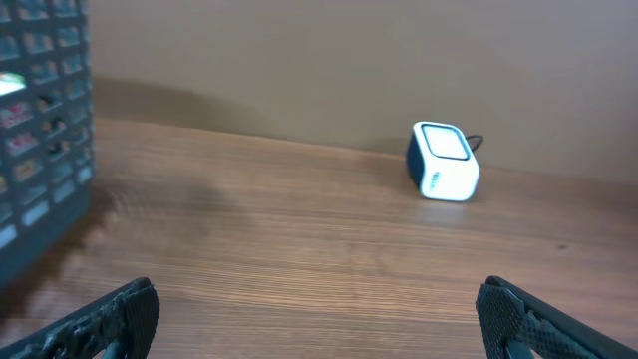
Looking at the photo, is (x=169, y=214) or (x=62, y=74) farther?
(x=169, y=214)

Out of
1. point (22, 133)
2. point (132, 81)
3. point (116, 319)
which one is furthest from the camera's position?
point (132, 81)

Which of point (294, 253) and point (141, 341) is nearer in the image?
point (141, 341)

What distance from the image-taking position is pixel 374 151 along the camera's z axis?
650 millimetres

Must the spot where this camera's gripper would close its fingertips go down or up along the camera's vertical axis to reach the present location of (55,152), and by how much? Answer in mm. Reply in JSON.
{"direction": "up", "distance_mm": 59}

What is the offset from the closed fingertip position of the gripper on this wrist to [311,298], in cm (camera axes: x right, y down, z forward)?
(-0.7, 8.0, 21.6)

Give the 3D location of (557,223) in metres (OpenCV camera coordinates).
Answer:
(0.379, 0.069, 0.509)

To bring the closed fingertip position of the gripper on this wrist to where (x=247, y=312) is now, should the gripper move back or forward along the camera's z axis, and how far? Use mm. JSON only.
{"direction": "forward", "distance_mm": 191}

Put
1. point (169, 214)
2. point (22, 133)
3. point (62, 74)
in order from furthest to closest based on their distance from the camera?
point (169, 214), point (62, 74), point (22, 133)

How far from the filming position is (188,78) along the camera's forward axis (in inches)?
22.49

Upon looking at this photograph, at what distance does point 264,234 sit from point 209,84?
0.33 meters

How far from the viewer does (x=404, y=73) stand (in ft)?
1.88

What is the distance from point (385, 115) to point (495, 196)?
0.24 m

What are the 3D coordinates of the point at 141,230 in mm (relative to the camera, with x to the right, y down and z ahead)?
(-196, 56, 353)

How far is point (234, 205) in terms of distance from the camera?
1.375ft

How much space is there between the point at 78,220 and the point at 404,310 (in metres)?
0.36

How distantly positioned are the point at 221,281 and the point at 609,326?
0.41 m

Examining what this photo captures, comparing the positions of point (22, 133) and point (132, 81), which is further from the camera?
point (132, 81)

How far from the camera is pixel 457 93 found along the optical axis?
592mm

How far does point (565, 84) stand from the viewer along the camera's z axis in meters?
0.58

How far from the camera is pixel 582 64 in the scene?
56.6cm

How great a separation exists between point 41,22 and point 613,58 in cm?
79.8

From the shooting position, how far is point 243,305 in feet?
0.96

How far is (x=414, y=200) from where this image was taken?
50.3 cm

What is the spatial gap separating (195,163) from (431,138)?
1.236 ft

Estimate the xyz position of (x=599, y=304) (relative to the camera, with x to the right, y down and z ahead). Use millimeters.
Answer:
(321, 142, 367)

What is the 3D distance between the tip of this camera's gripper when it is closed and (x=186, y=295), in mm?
240
